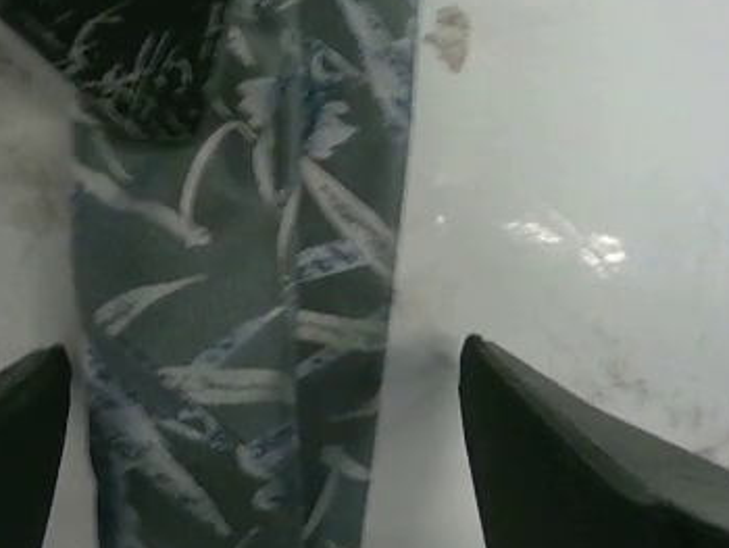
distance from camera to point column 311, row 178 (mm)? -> Around 143 mm.
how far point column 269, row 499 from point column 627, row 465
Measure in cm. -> The distance is about 5.5 cm.
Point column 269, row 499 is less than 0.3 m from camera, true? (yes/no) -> Yes.
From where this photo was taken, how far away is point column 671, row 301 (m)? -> Estimated at 0.163 m.
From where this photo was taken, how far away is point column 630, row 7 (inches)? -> Around 5.8 in.
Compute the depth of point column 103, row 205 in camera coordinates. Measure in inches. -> About 4.8 in from the camera.
